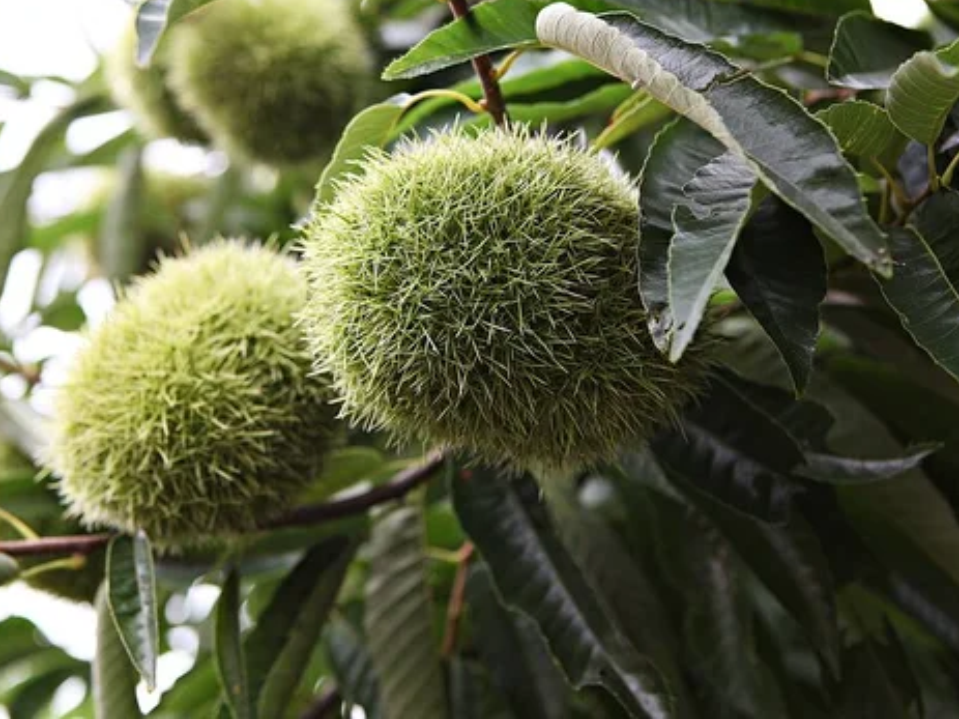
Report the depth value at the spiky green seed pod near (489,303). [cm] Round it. 36 centimeters.
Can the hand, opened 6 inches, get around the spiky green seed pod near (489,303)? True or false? True.
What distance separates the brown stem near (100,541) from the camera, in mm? 461 millimeters.
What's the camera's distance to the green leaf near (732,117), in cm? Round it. 34 centimeters.
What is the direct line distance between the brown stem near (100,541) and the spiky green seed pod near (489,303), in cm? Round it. 15 centimeters.
